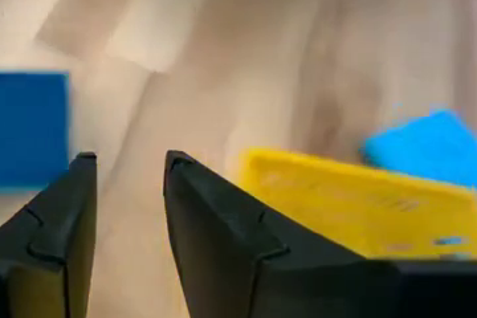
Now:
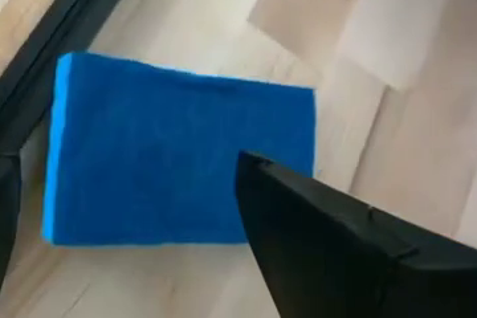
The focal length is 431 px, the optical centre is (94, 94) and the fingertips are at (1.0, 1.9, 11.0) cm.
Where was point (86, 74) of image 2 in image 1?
out of view
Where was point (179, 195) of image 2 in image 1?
out of view
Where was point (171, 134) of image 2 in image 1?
out of view
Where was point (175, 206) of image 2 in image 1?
out of view
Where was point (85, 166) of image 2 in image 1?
out of view
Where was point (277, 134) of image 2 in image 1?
[35, 109]
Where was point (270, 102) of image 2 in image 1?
[27, 83]
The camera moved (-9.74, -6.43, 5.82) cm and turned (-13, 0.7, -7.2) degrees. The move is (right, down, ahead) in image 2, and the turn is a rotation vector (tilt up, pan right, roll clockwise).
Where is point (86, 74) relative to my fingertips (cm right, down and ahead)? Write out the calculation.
Match in image 1: out of view, so can't triangulate
Depth ≈ 13.3 cm
Right of the camera = (x − centre x) × depth / focal length = (86 − 94) × 13.3 / 431 = -0.2 cm
Down from the camera = (y − centre y) × depth / focal length = (74 − 94) × 13.3 / 431 = -0.6 cm
From the fingertips = (right, down, depth) − fingertips = (-0.2, -0.6, 13.3) − (1.0, 1.9, 11.0) = (-1.2, -2.5, 2.3) cm
Would the fingertips close on that exact spot? no
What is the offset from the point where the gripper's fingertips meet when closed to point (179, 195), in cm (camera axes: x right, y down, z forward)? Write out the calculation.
Match in image 1: out of view, so can't triangulate
Depth ≈ 14.0 cm
Right of the camera = (x − centre x) × depth / focal length = (179 − 94) × 14.0 / 431 = 2.8 cm
Down from the camera = (y − centre y) × depth / focal length = (195 − 94) × 14.0 / 431 = 3.3 cm
From the fingertips = (right, down, depth) − fingertips = (2.8, 3.3, 14.0) − (1.0, 1.9, 11.0) = (1.8, 1.4, 3.0) cm
Would the fingertips close on that exact spot? no
